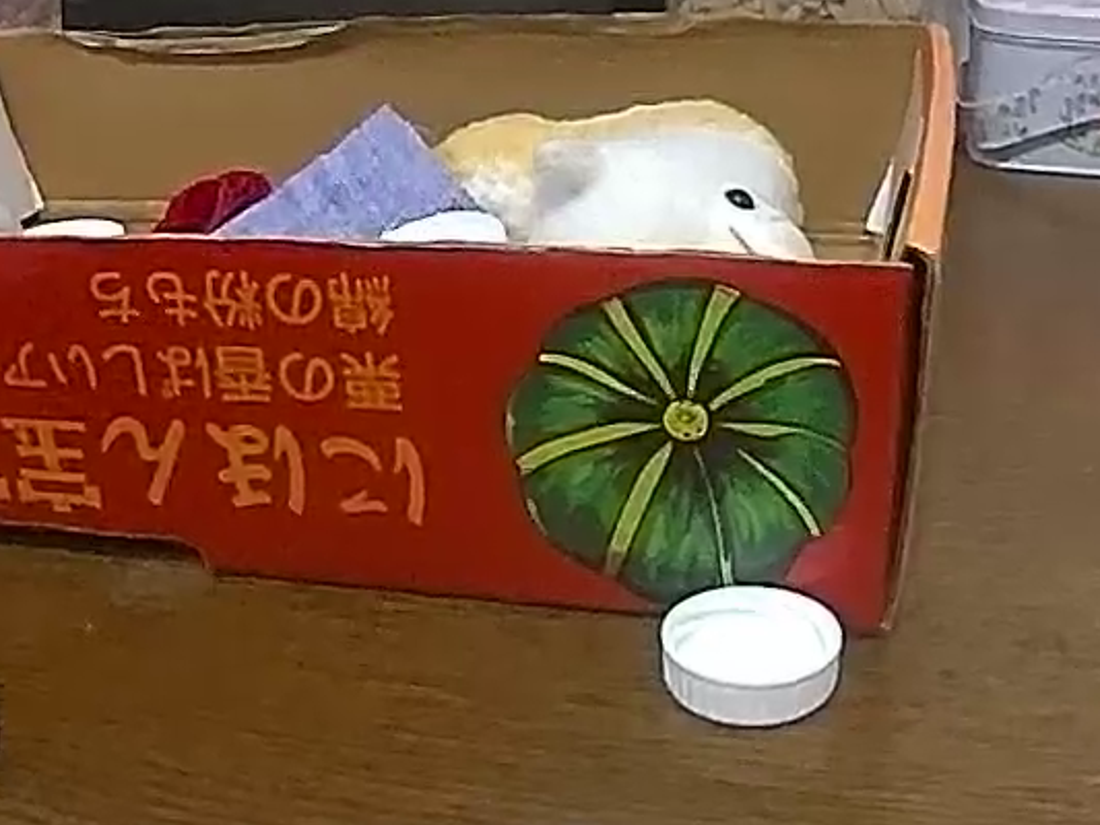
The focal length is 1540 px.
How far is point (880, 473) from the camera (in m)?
0.253
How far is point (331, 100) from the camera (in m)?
0.477
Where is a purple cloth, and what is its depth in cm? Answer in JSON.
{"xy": [374, 178], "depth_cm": 38.1}
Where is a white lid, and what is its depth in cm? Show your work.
Position in the image: (754, 652)
Endpoints: (661, 656), (840, 656)
Size in pixels = 840 - 661 = 179 px
Physical size ≈ 2.9 cm
Distance = focal length · physical size / size in pixels = 1540 · 2.9 / 179 = 24.9 cm
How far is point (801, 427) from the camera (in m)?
0.251
